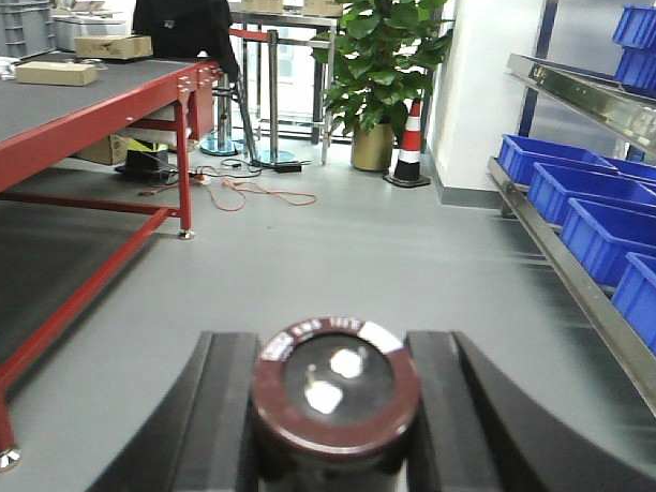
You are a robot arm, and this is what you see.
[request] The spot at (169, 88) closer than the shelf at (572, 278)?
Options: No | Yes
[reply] No
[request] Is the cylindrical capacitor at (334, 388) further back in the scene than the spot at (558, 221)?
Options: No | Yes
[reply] No
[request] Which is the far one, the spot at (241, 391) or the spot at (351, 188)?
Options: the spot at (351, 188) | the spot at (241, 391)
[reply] the spot at (351, 188)
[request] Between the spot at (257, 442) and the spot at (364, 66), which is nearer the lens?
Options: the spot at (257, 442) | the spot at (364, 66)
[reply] the spot at (257, 442)
